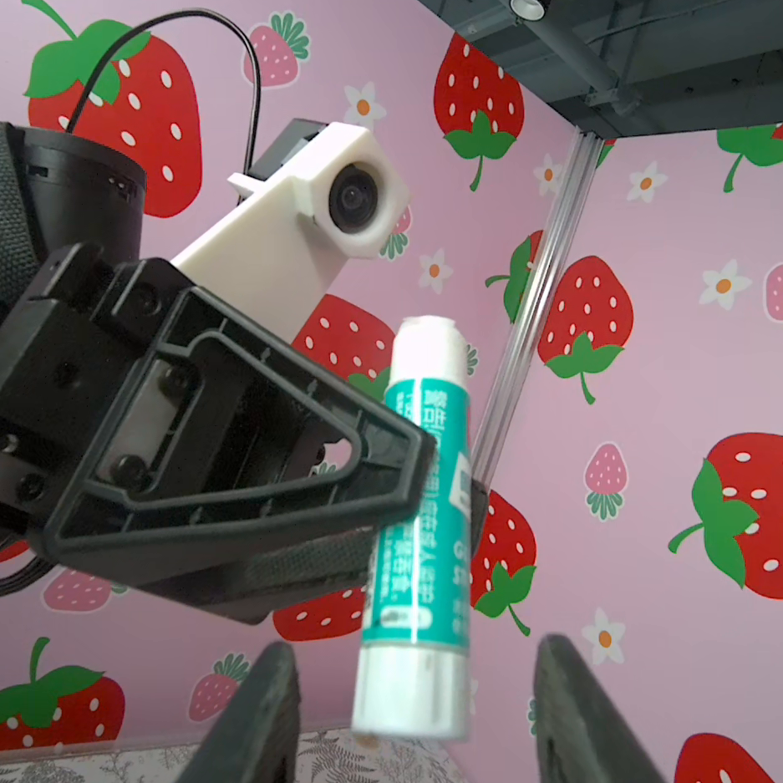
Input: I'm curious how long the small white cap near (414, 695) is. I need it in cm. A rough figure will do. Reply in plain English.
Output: Maybe 2 cm.
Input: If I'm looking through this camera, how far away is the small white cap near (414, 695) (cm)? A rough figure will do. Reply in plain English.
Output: The camera is 9 cm from the small white cap near (414, 695).
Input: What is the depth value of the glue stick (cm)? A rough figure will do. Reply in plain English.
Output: The glue stick sits about 10 cm away.
